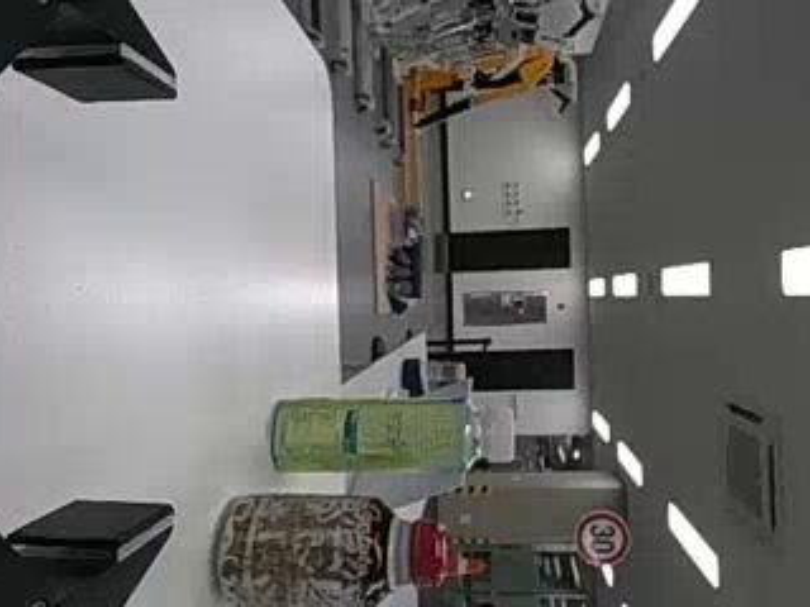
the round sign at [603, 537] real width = 45 centimeters
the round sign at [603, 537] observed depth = 464 centimeters
